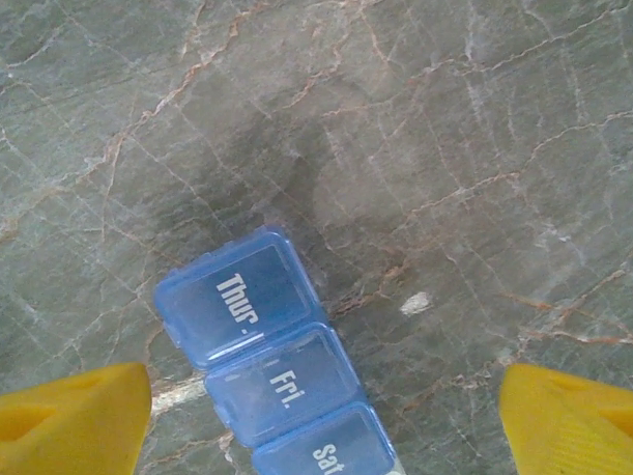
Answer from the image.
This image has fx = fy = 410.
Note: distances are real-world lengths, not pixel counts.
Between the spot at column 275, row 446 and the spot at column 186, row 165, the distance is 8.8 cm.
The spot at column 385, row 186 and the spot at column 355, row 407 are 6.9 cm apart.
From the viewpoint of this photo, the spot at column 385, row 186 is 13.0 cm away.
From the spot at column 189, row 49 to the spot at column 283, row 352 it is 9.1 cm.
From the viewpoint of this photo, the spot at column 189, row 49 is 11.6 cm away.
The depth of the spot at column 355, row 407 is 12.2 cm.
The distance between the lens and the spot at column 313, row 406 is 12.0 cm.
